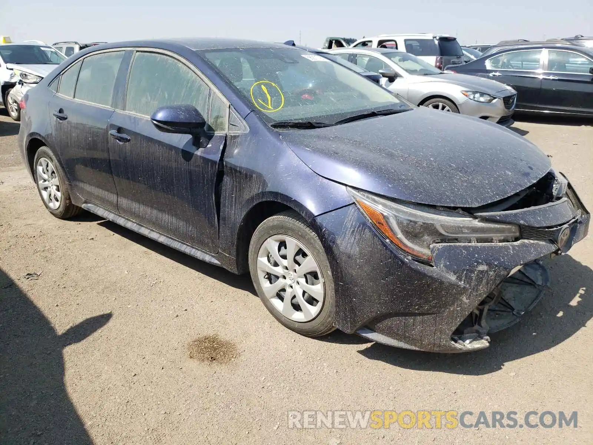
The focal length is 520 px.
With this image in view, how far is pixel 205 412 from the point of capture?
2.62 m

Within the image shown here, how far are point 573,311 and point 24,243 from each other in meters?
4.48

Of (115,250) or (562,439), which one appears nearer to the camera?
(562,439)

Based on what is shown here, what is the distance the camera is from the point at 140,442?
2447 millimetres

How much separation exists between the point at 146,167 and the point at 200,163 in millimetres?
601

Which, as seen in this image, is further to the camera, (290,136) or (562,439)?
(290,136)

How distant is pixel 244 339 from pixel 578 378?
187cm

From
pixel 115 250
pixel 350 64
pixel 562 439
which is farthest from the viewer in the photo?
pixel 350 64

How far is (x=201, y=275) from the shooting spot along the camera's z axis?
160 inches

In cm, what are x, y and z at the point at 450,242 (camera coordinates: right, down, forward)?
(77, 10, 262)

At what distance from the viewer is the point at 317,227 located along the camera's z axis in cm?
282

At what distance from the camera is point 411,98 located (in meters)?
9.06

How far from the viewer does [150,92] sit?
387cm

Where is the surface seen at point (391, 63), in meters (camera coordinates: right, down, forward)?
(1.79, -2.99, 9.83)

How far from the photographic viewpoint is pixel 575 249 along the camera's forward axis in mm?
4293

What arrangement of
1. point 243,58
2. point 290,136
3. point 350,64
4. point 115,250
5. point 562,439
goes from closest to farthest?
1. point 562,439
2. point 290,136
3. point 243,58
4. point 115,250
5. point 350,64

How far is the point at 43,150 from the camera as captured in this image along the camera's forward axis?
16.4 feet

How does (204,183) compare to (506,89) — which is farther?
(506,89)

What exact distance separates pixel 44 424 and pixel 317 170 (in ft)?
6.17

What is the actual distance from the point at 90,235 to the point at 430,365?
3399 millimetres

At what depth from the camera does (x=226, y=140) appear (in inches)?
131

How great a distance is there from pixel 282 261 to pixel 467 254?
3.55 feet

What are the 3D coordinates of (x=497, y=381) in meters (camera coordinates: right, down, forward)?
(1.06, 0.84, 2.77)
